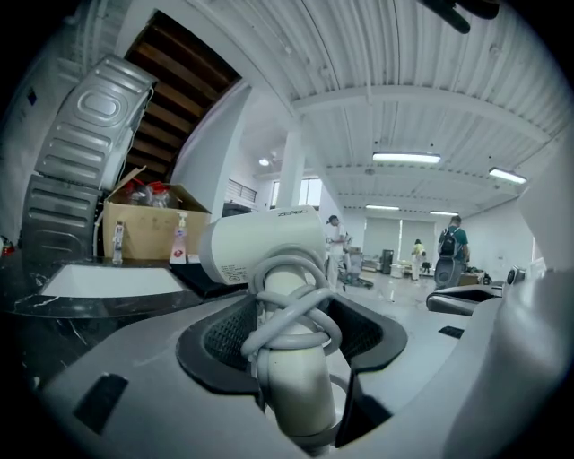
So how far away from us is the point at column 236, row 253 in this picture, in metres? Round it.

0.11 metres

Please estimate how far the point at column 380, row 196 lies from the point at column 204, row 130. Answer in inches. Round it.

197 inches

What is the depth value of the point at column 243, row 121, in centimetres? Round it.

114 centimetres

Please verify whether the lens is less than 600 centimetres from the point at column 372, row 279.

yes

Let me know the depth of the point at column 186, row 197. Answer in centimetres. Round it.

73 centimetres

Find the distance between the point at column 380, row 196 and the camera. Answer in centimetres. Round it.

408 centimetres

